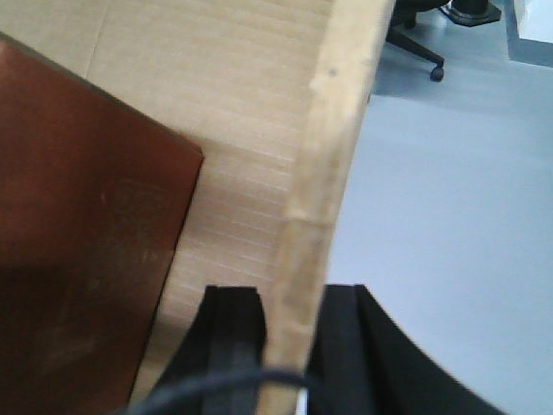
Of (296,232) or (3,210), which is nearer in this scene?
(296,232)

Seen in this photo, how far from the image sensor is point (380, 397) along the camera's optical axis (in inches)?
3.09

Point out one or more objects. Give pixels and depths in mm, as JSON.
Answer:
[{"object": "box", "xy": [225, 79], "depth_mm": 258}, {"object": "red-brown sheet", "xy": [61, 245], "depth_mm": 166}]

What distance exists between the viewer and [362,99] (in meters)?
0.073

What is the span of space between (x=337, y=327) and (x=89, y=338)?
136 mm

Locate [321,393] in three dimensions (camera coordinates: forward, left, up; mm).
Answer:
(79, -7, -30)

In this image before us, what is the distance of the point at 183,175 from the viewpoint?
233mm

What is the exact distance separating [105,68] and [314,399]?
24.1 cm

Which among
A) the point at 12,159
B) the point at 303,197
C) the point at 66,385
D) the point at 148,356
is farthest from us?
the point at 148,356

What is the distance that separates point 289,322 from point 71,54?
25.1 cm

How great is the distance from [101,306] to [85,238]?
3.6cm

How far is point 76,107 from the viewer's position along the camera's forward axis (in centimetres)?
15.2

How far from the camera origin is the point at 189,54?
10.36 inches

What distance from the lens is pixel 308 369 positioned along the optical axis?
0.085 m

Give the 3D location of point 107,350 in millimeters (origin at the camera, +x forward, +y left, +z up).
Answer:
(211, 73, -62)

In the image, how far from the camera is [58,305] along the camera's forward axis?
0.174 m

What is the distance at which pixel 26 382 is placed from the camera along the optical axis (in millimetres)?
167

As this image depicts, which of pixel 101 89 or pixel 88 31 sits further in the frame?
pixel 88 31
